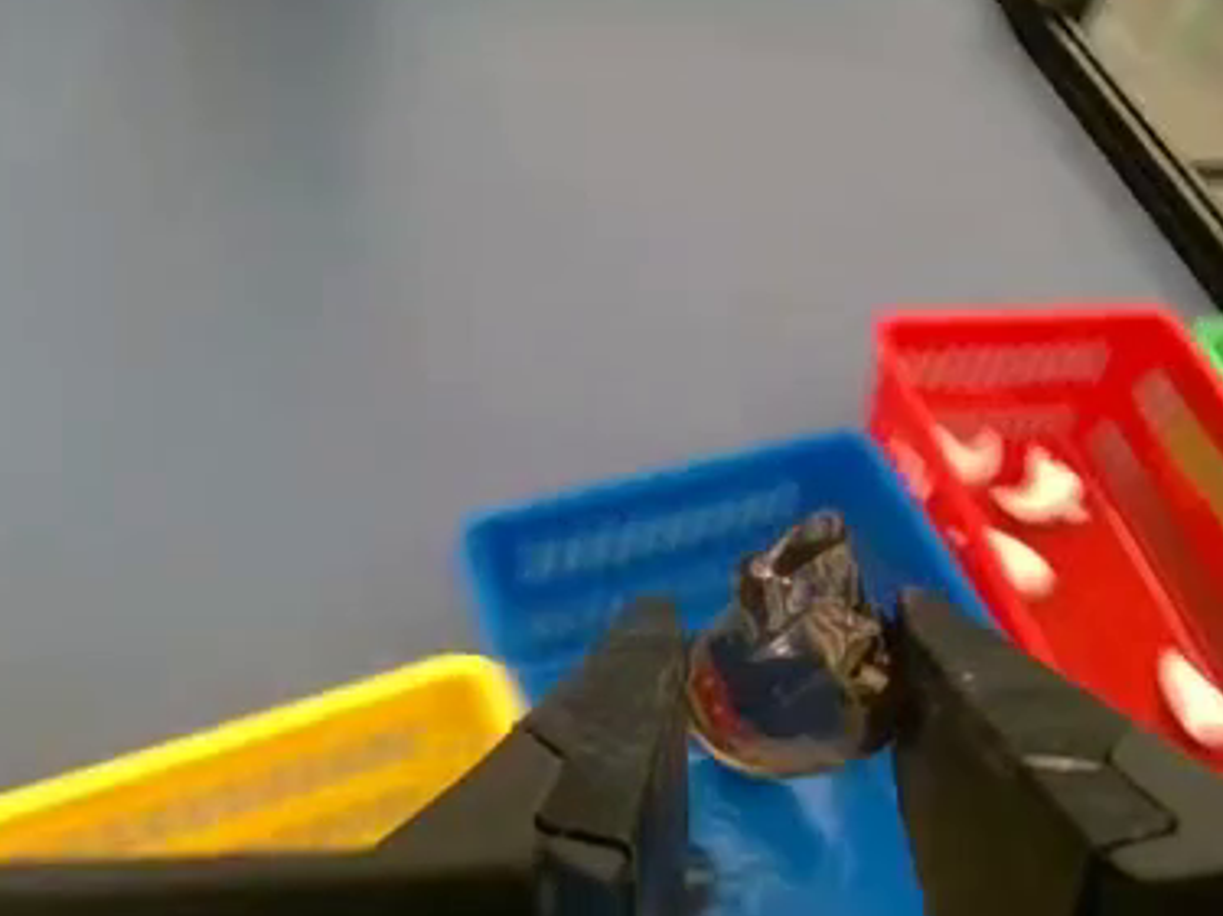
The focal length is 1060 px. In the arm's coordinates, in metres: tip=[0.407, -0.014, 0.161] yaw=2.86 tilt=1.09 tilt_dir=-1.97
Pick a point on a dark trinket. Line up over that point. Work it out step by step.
Dark trinket: pixel (784, 660)
Spot straight below the gripper: (783, 668)
Error right in the picture ≈ -0.003 m
Error up in the picture ≈ -0.005 m
Picture right, in the arm's axes = (cos(yaw), sin(yaw)) = (cos(2.86), sin(2.86)) = (-0.961, 0.278)
Picture up, in the arm's axes = (-sin(yaw), cos(yaw)) = (-0.278, -0.961)
Move = error right × picture right + error up × picture up = -0.003 × (-0.961, 0.278) + (-0.005) × (-0.278, -0.961) = (0.004, 0.004) m
New position = tip + move = (0.407, -0.014) + (0.004, 0.004) = (0.411, -0.010) m
Distance to move = √(0.004² + 0.004²) = 0.006 m
Lined up already (within 0.02 m)? 0.006 < 0.02, so yes
